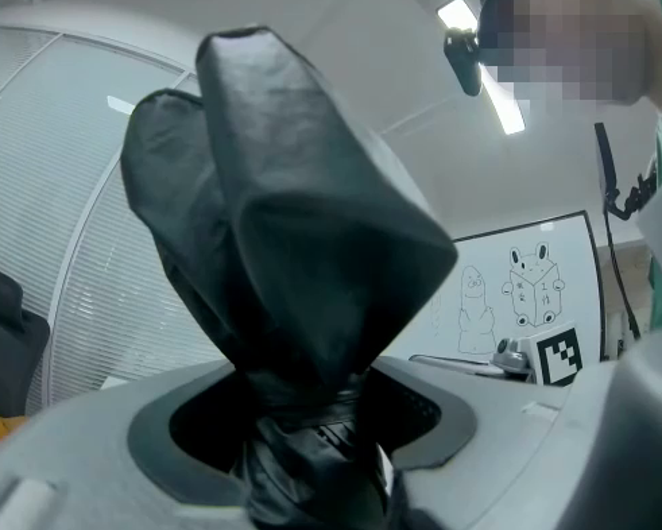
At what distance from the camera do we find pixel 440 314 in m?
1.036

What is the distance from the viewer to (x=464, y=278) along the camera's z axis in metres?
0.989

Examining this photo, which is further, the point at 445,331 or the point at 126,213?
the point at 445,331

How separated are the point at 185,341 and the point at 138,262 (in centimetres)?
40.9

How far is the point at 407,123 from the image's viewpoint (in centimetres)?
192.4

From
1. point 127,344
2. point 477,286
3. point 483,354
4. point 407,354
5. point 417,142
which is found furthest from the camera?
point 417,142

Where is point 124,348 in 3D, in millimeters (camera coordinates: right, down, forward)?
(-838, 360, 558)

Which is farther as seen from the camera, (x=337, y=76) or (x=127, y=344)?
(x=337, y=76)

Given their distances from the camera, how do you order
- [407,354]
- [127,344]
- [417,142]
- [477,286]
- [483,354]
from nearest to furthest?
[127,344]
[483,354]
[477,286]
[407,354]
[417,142]

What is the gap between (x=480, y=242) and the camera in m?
0.971

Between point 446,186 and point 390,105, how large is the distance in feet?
4.183

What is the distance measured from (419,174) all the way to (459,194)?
563mm

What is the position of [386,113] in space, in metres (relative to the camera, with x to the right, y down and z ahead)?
(0.634, -1.611, 1.876)

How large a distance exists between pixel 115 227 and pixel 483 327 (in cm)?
170.6

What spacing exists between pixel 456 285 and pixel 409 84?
1915 mm

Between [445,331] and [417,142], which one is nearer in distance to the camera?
[445,331]

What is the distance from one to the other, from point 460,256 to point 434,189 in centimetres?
196.4

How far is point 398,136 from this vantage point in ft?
6.867

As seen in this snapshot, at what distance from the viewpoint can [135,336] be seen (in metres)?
0.597

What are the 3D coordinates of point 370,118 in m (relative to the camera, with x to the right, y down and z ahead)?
(0.464, -1.593, 1.931)

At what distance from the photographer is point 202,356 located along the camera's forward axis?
0.781 meters

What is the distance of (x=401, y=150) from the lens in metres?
2.241

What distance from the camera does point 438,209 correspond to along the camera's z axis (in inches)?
101.25
